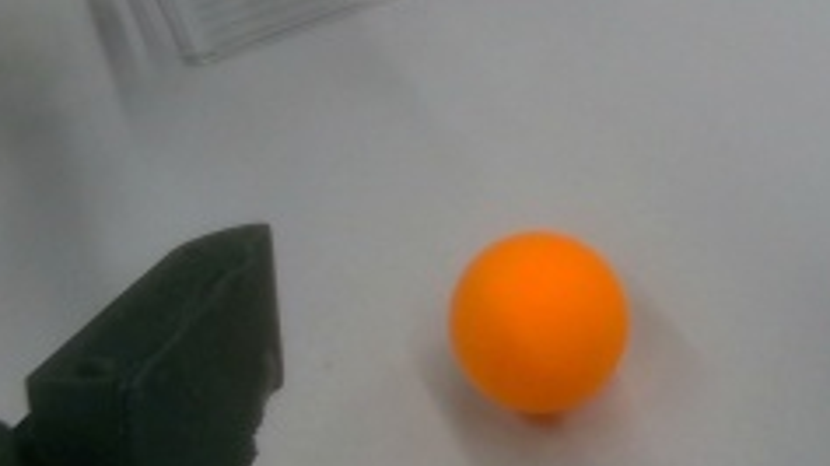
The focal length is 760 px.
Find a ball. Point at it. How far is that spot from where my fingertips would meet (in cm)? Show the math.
Where the fingertips would meet: pixel (556, 257), depth: about 11.2 cm
Ball: pixel (541, 320), depth: about 15.7 cm
Ahead = object depth - fingertip depth = 15.7 - 11.2 = 4.5 cm
Right of the fingertips: about 0.0 cm
Down from the fingertips: about 1.6 cm
Distance = sqrt(ahead^2 + right^2 + down^2) = sqrt(4.5^2 + 0.0^2 + 1.6^2) = 4.8 cm
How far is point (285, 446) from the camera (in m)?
0.18
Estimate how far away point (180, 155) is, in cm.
25.0
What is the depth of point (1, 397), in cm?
19.5
